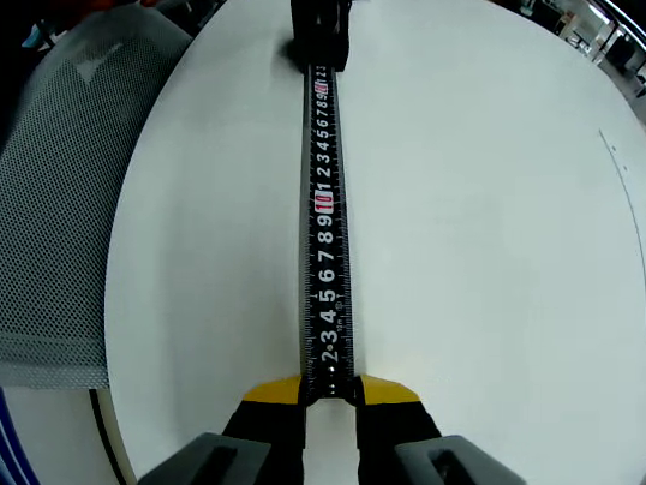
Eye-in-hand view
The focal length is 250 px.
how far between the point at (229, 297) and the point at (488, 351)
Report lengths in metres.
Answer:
0.157
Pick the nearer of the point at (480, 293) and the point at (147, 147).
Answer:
point at (480, 293)
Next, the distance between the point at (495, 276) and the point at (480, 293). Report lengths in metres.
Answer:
0.016
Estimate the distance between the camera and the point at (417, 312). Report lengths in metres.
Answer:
0.129
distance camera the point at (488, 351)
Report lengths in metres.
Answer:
0.118
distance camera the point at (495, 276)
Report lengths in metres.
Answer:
0.130
